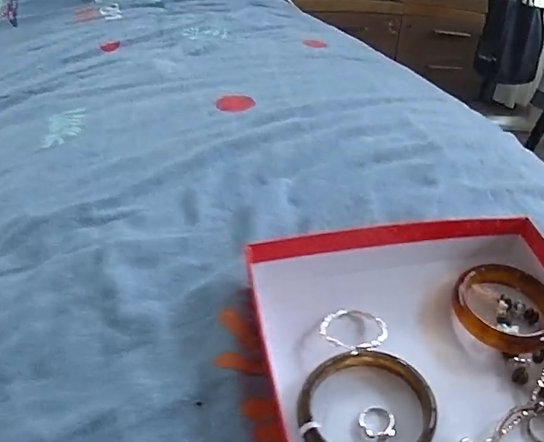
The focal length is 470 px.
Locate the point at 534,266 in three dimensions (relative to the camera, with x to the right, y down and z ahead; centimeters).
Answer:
(18.4, 2.4, 29.3)

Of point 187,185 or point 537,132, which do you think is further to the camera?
point 537,132

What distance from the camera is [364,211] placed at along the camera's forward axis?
36.4cm

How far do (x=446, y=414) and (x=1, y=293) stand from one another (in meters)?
0.310

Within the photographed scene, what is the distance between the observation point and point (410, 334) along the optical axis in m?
0.271

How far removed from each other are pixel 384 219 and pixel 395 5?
1.504 metres

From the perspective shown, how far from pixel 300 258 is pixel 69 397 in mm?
162

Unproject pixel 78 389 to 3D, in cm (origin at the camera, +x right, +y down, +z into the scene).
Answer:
(-11.2, 8.8, 23.7)

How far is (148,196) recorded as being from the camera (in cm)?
38.2

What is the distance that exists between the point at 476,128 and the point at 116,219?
40.8cm

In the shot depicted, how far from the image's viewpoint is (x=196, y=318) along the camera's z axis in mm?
275

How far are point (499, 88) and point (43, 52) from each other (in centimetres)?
174.3

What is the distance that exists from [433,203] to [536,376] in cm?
17.1

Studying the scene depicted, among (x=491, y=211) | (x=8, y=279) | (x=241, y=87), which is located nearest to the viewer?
(x=8, y=279)

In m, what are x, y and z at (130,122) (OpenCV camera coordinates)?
(-0.158, -0.116, 0.505)

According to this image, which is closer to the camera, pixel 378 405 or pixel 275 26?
pixel 378 405

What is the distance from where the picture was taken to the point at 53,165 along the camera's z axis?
0.434m

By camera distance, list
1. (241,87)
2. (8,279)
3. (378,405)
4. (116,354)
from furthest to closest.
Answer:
(241,87), (8,279), (116,354), (378,405)

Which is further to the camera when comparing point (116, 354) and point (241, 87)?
point (241, 87)

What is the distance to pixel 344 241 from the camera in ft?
0.957

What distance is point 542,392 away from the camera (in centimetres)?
23.1

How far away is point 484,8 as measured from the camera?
5.412 feet

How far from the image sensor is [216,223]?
353 millimetres
